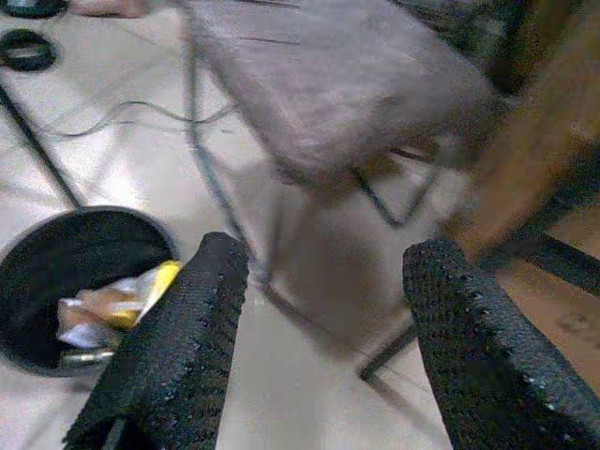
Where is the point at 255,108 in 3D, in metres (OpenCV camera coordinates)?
(-0.057, -0.141, 0.477)

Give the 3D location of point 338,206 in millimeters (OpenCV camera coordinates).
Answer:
(90, -33, 897)

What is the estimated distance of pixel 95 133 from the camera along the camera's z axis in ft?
3.060

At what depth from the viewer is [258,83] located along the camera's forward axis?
486 millimetres

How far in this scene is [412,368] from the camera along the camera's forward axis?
71.5 centimetres

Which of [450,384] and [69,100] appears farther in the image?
[69,100]

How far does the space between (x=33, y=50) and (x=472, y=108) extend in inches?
45.82

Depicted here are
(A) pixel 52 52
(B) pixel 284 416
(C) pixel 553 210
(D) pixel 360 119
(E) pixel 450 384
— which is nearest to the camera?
(E) pixel 450 384

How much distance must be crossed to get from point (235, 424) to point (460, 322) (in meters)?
0.667

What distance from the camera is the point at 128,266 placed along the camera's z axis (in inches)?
26.03

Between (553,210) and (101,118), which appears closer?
(553,210)

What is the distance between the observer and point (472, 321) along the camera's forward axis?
0.068 metres

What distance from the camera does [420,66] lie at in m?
0.546

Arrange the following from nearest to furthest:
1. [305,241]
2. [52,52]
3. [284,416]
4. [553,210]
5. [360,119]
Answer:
[553,210], [360,119], [284,416], [305,241], [52,52]

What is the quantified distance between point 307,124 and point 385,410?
0.521 metres

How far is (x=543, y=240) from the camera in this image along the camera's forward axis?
30.8 cm

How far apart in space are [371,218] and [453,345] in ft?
2.708

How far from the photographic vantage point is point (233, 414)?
2.114ft

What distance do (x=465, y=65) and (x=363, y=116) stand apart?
0.687 ft

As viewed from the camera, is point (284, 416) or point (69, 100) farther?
point (69, 100)

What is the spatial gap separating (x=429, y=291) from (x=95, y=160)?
0.967 metres

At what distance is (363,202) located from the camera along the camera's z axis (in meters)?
0.909

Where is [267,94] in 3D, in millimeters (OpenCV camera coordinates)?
(-42, -159, 476)
